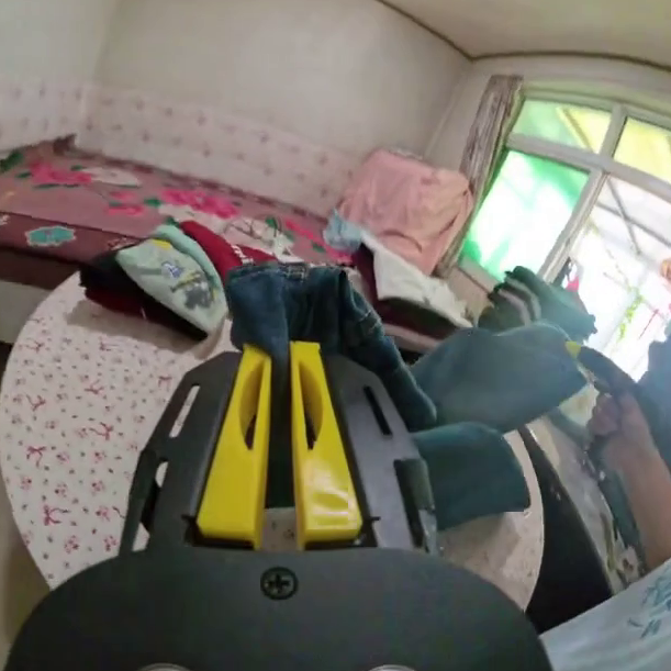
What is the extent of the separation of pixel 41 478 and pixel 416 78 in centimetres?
339.2

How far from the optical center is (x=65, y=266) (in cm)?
71.0

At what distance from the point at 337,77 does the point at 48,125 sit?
7.604 ft

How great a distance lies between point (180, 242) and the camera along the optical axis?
598 millimetres

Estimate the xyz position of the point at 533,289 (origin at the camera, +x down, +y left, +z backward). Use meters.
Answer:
(-0.168, -0.730, -1.021)

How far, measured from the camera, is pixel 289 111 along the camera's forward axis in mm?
2192

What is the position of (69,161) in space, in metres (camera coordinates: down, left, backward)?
(-1.250, 1.778, -1.421)

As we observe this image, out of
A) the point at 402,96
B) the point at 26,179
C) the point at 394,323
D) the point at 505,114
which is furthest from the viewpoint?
the point at 402,96

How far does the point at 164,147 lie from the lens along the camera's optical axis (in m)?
2.027

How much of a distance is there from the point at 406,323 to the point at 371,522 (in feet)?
2.498

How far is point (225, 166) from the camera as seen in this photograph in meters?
2.282

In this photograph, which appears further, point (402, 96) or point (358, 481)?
point (402, 96)

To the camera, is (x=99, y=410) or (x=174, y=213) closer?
(x=99, y=410)

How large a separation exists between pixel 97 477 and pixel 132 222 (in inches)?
43.71

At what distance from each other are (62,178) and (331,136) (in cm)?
211.8

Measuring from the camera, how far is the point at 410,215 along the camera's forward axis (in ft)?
6.718

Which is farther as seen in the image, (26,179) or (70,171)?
(70,171)

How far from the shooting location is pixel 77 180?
119.6 cm

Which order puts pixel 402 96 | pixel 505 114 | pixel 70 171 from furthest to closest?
pixel 402 96 → pixel 505 114 → pixel 70 171

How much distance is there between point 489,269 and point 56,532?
257.0 cm

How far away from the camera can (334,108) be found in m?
2.264

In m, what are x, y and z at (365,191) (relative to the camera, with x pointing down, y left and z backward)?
(-1.188, -0.273, -2.434)

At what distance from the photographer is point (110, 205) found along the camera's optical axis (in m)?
1.070
